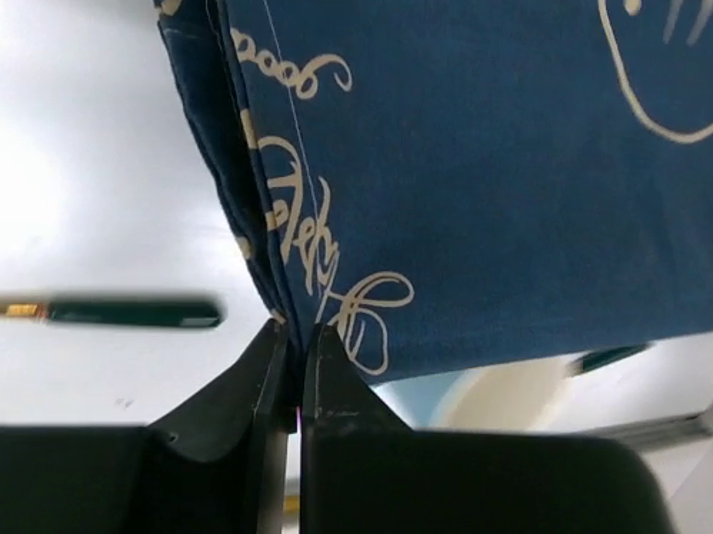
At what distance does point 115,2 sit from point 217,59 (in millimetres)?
72

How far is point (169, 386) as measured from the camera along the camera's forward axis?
303 millimetres

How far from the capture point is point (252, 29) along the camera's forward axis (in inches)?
6.30

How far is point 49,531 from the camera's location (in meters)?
0.029

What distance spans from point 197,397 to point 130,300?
0.191m

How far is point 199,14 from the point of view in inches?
6.12

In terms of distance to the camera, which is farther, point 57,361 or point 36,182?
point 57,361

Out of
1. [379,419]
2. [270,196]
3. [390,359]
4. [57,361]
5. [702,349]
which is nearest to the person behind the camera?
[379,419]

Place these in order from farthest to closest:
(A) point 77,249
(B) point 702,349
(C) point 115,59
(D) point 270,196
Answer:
(B) point 702,349 > (A) point 77,249 > (C) point 115,59 > (D) point 270,196

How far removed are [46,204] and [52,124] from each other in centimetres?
3.4

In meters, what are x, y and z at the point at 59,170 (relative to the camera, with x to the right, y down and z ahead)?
(-0.120, -0.039, 0.219)

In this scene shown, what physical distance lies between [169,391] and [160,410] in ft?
0.047

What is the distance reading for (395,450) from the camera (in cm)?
3.3

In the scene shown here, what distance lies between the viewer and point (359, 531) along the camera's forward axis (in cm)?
3.0

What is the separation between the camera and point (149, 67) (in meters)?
0.216

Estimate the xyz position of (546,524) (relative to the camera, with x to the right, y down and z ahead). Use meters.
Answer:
(0.010, 0.014, 0.031)

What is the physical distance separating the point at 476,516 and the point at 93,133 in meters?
0.228

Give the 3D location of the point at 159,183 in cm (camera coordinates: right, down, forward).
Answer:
(-8.7, -3.7, 24.2)

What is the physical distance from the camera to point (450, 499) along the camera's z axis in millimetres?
31

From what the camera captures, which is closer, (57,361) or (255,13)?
(255,13)

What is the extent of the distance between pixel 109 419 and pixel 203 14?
0.744 feet

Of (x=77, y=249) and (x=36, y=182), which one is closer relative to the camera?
(x=36, y=182)

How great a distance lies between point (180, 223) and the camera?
0.841 ft
